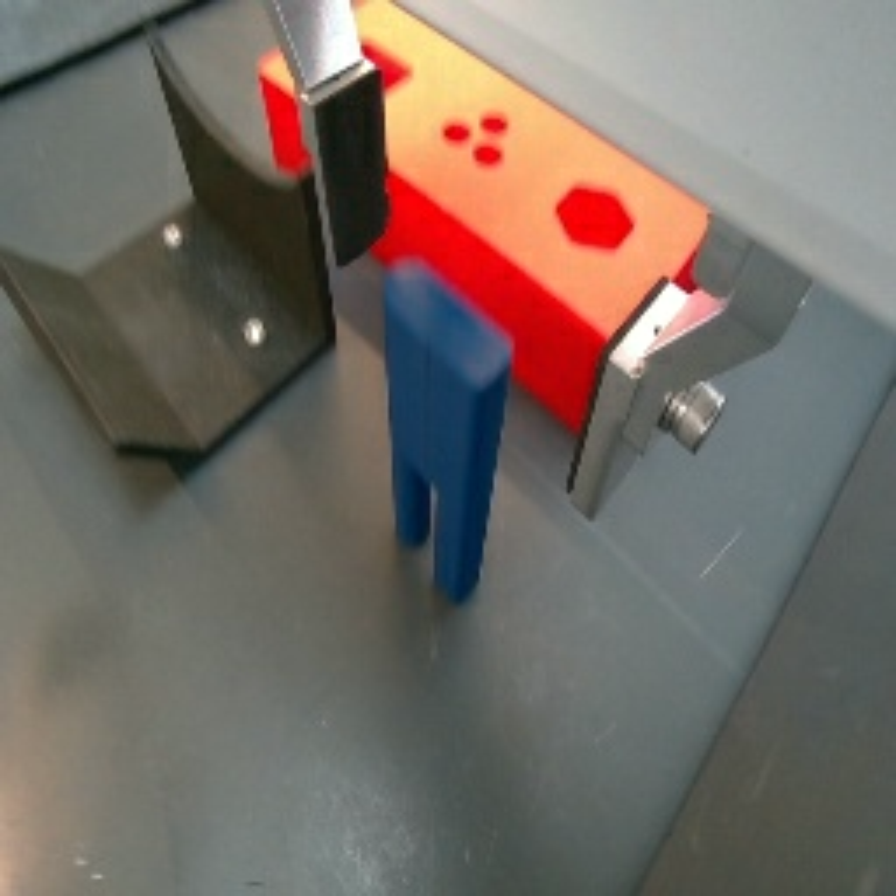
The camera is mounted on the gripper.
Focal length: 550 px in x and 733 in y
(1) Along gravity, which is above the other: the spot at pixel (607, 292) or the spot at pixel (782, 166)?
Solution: The spot at pixel (782, 166)
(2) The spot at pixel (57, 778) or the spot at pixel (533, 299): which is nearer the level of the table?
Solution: The spot at pixel (57, 778)
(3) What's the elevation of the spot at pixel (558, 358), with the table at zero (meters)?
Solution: Around 0.027 m
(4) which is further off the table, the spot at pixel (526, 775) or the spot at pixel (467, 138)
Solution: The spot at pixel (467, 138)
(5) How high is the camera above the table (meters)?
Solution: Around 0.203 m
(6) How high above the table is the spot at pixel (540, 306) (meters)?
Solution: Around 0.041 m
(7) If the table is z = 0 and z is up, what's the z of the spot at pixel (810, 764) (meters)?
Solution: Around 0.030 m
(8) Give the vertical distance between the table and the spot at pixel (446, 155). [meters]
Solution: Around 0.050 m
